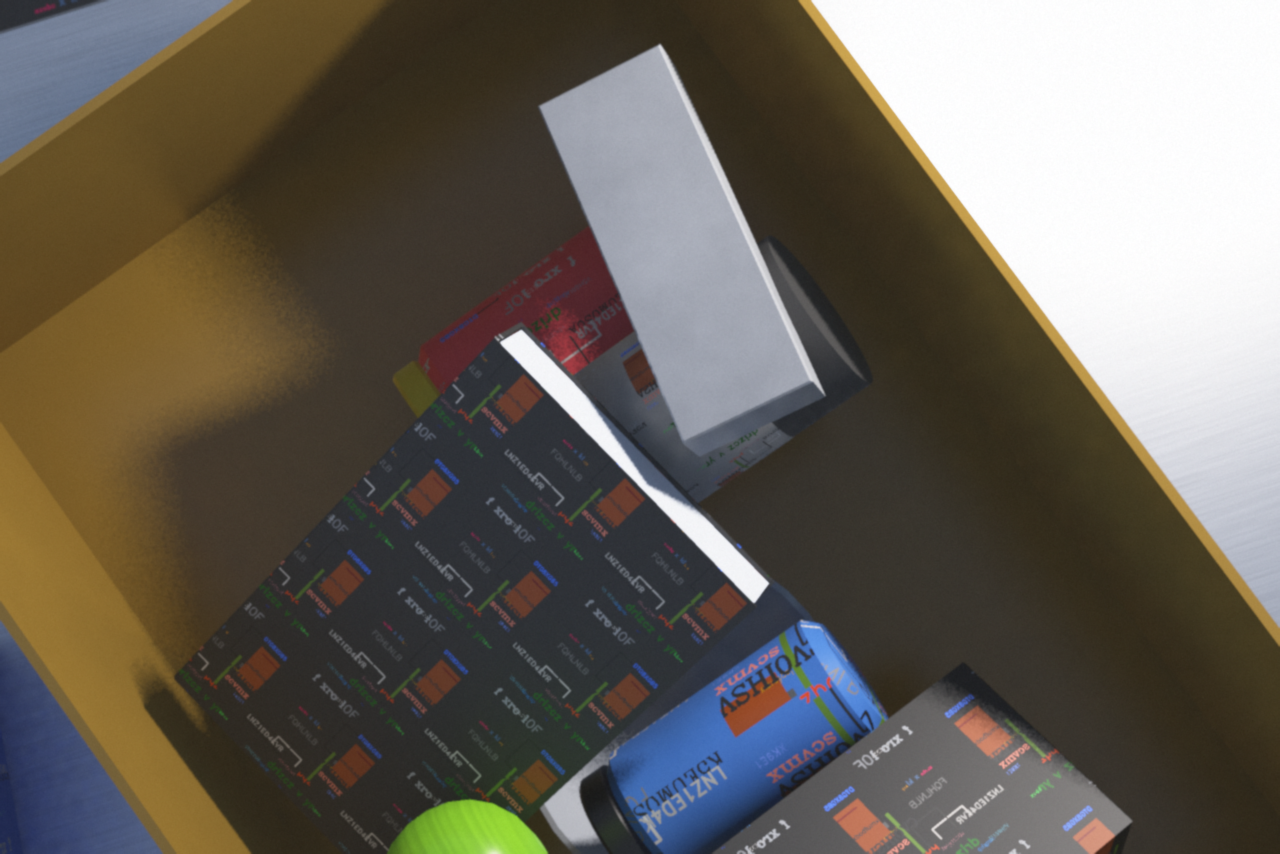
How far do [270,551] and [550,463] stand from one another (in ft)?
0.82

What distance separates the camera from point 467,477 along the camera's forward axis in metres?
0.89

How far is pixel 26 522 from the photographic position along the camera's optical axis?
986 mm

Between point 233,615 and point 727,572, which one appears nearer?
point 727,572

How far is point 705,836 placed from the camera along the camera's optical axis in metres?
0.95

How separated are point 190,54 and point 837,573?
0.40 m

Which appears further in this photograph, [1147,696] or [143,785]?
[1147,696]

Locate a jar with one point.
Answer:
(733, 748)

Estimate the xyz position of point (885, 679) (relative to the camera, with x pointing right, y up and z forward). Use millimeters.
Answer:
(119, -122, 1069)

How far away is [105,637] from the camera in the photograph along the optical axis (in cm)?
97.9

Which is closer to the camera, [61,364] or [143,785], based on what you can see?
[143,785]

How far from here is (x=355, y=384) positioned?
3.547 ft

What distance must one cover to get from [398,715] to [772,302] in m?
0.23

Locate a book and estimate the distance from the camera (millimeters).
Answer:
(474, 609), 901 millimeters

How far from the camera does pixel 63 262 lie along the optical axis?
40.11 inches

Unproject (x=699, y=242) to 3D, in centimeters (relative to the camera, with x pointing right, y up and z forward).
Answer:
(2.4, 7.4, 88.3)

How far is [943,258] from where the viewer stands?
0.94 m

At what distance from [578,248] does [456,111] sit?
125mm

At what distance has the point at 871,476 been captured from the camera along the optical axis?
1.08 meters
